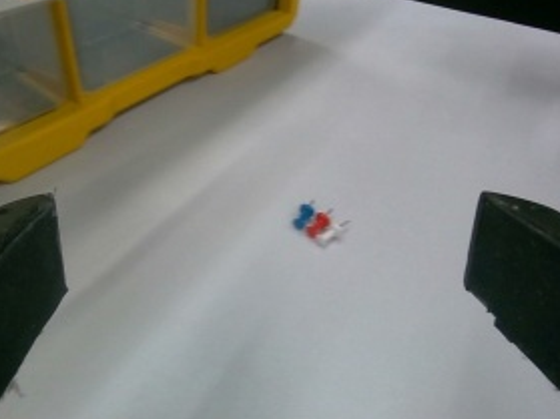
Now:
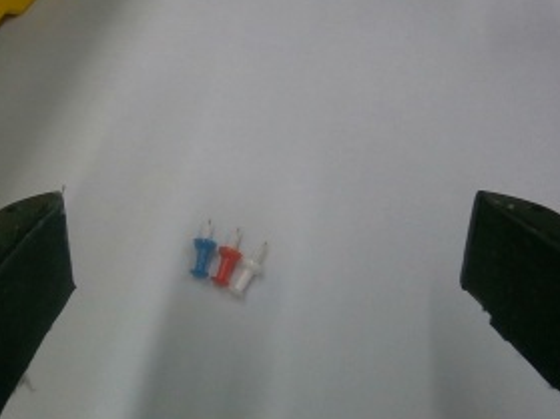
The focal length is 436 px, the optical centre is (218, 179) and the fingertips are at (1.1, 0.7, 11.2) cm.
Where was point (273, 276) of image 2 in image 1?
[349, 241]
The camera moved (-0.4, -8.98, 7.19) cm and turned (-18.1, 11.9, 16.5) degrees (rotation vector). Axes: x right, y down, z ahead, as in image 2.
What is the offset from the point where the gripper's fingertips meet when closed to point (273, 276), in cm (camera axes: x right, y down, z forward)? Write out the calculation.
Same point in image 1: (349, 241)
Lens distortion: small
Without the rotation = (349, 241) rotated by (18.1, -11.9, -16.5) degrees = (249, 78)
Disparity in y = 78 - 276 = -198 px
Pixels from centre = 78 - 179 = -101 px
Depth = (focal length * move down - pixels from centre * move ahead) / disparity = (436 * (-8.98) - (-101) * 7.19) / (-198) = (-3915.28 - (-726.19)) / (-198) = -3189.09 / (-198) = 16.1 cm
Right of the camera = (x - centre x) * depth / focal length = (273 - 218) * 16.1 / 436 = 2.0 cm
Down from the camera = (y - centre y) * depth / focal length = (276 - 179) * 16.1 / 436 = 3.6 cm
Offset = (right, down, depth) - fingertips = (2.0, 3.6, 16.1) - (1.1, 0.7, 11.2) = (0.9, 2.9, 4.9) cm
Would the fingertips close on that exact spot? no
